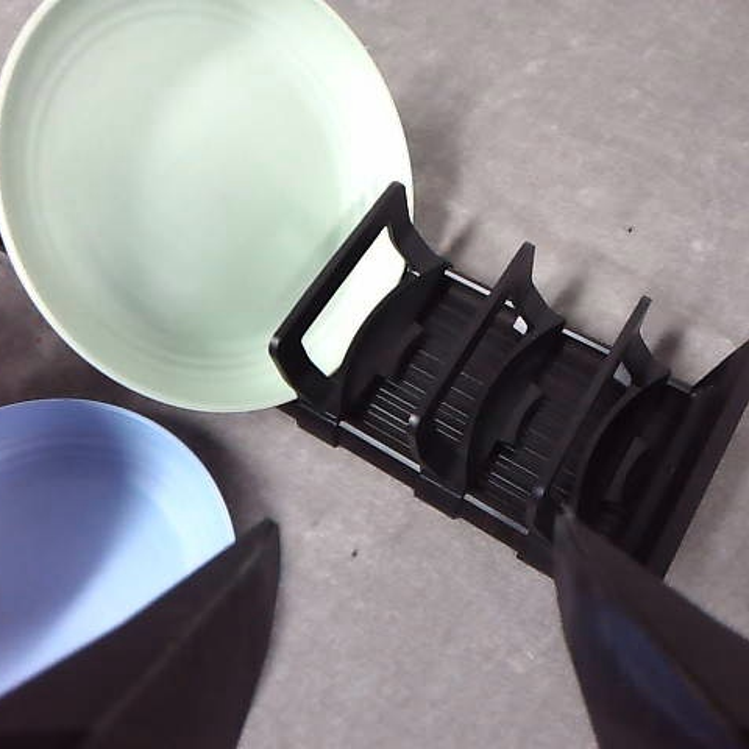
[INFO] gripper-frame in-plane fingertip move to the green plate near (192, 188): 10.2 cm to the left, 3.4 cm up
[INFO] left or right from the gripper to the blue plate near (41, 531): left
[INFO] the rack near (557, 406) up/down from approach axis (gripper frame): 7.3 cm down
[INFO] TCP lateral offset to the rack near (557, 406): 7.3 cm to the right
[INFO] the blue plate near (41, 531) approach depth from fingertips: 18.5 cm
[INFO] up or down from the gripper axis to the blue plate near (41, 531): down
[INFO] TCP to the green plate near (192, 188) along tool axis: 23.0 cm
